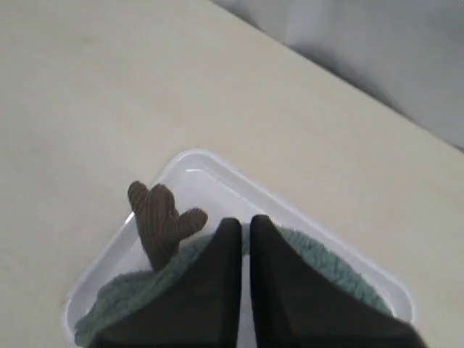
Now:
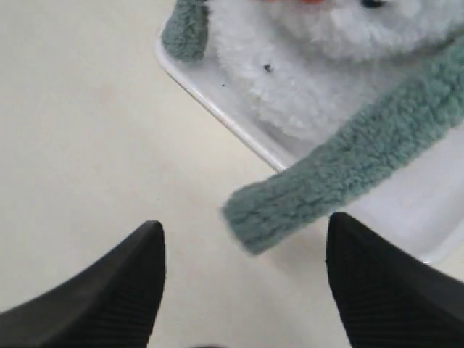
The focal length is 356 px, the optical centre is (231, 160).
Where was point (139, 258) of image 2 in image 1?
on the gripper
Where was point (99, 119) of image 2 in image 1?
out of view
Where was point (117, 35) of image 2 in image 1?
[22, 287]
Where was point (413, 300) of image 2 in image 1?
on the gripper
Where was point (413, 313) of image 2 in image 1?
on the gripper
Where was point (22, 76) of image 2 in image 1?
out of view
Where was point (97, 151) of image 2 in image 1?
out of view
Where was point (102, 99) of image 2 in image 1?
out of view
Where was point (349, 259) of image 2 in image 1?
on the gripper
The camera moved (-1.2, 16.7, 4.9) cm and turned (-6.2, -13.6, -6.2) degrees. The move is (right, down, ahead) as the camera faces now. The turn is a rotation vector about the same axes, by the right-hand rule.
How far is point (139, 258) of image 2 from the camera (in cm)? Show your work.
Match in image 1: it moves with the camera, so can't triangulate
Depth ≈ 9.4 cm
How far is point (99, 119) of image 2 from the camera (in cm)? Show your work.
Match in image 1: out of view, so can't triangulate
Depth ≈ 29.6 cm
